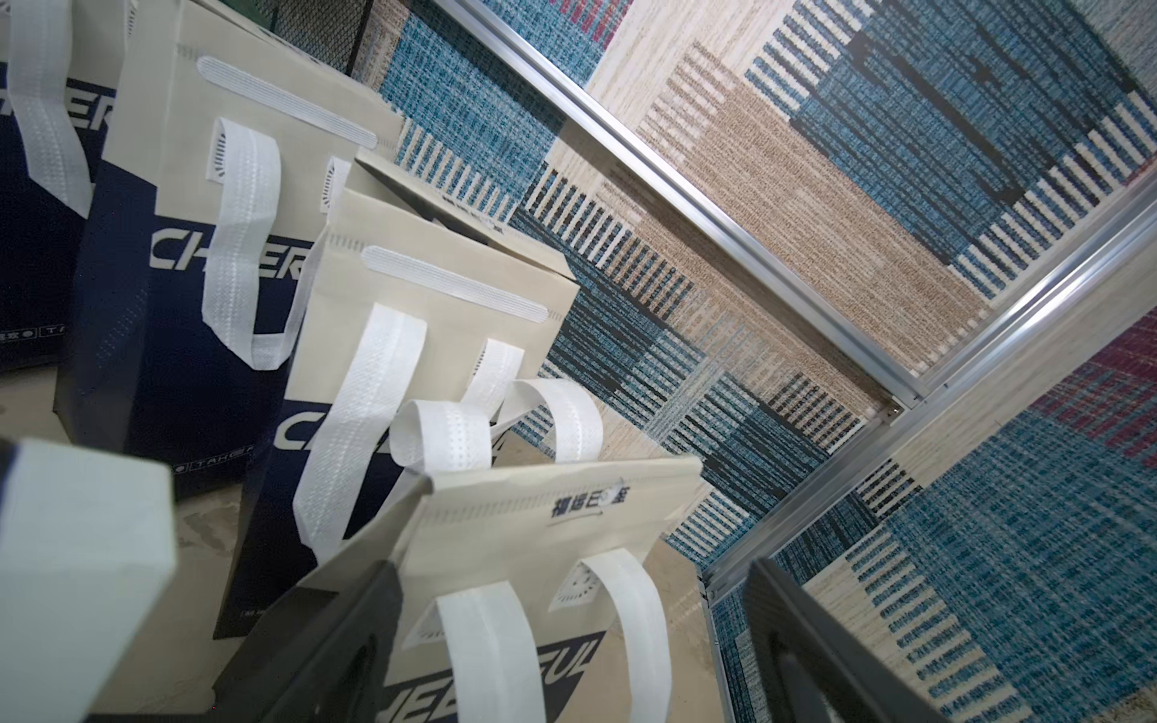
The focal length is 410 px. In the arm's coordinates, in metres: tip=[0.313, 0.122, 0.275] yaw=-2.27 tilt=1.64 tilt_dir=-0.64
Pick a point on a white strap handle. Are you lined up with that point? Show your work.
White strap handle: pixel (484, 619)
Spot straight below the gripper: (467, 708)
Gap right in the picture: about -0.003 m
Gap up in the picture: about 0.021 m
Picture right, in the arm's axes = (cos(yaw), sin(yaw)) = (cos(-2.27), sin(-2.27)) = (-0.644, -0.765)
Picture up, in the arm's axes = (-sin(yaw), cos(yaw)) = (0.765, -0.644)
Move = gap right * picture right + gap up * picture up = -0.003 * (-0.644, -0.765) + 0.021 * (0.765, -0.644) = (0.018, -0.011) m
New position = tip + move = (0.313, 0.122) + (0.018, -0.011) = (0.331, 0.111) m
Distance to move = sqrt(0.018^2 + (-0.011)^2) = 0.021 m
Lined up (within 0.02 m)? 0.021 >= 0.02, so no
